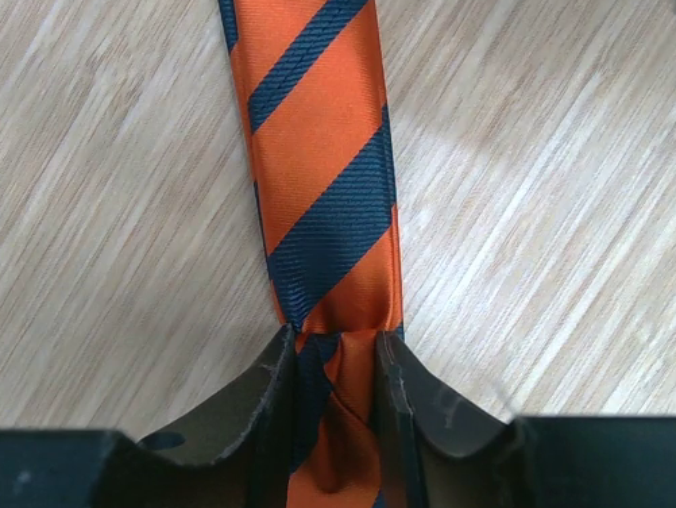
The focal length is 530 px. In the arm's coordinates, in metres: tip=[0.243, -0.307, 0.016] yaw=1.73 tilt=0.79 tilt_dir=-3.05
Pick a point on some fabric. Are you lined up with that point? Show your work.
Fabric: at (297, 2)
Where the gripper would land if lowered vertically: (338, 336)
Error right in the picture: about -0.010 m
Error up in the picture: about 0.089 m
Picture right, in the arm's axes = (cos(yaw), sin(yaw)) = (cos(1.73), sin(1.73)) = (-0.159, 0.987)
Picture up, in the arm's axes = (-sin(yaw), cos(yaw)) = (-0.987, -0.159)
Move = error right * picture right + error up * picture up = -0.010 * (-0.159, 0.987) + 0.089 * (-0.987, -0.159) = (-0.086, -0.024) m
Target = tip + move = (0.243, -0.307) + (-0.086, -0.024) = (0.157, -0.331) m
Length of the move = sqrt((-0.086)^2 + (-0.024)^2) = 0.089 m
Lined up (within 0.02 m)? 0.089 >= 0.02, so no
